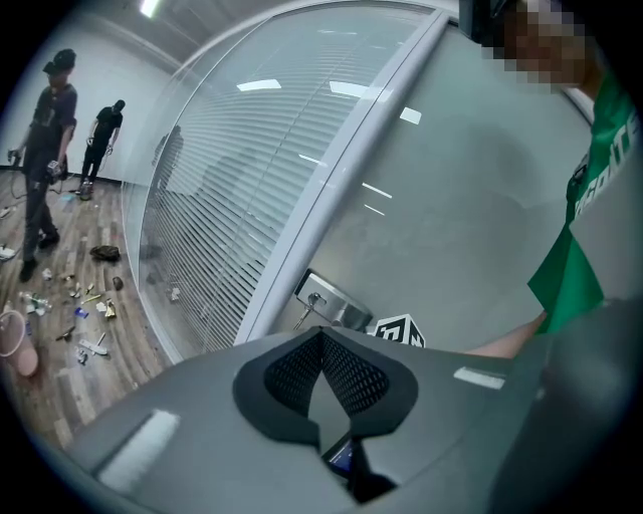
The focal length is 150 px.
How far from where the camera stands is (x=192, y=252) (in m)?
0.381

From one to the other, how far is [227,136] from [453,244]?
1.943 ft

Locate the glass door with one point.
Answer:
(453, 200)

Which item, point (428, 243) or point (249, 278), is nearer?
point (428, 243)

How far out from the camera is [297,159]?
256mm

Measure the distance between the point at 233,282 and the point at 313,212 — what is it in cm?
24.7

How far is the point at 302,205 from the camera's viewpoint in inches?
9.63

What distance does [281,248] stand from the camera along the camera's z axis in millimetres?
262

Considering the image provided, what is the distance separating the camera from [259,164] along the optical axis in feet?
0.940

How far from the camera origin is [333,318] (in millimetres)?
271

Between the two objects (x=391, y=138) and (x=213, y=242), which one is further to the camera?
(x=213, y=242)

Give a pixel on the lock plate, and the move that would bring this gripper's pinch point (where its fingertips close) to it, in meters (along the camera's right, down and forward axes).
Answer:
(337, 307), offset (0.022, 0.046, 0.160)

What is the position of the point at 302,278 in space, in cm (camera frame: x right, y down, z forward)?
(-3.4, 4.7, 28.9)

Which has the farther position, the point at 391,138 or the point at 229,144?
the point at 229,144

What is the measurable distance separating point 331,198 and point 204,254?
1.211 ft

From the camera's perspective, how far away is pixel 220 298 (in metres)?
0.346

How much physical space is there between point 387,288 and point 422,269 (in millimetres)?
69

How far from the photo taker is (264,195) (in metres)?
0.283

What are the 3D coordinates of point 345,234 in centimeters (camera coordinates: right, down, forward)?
(4.4, -3.6, 26.8)
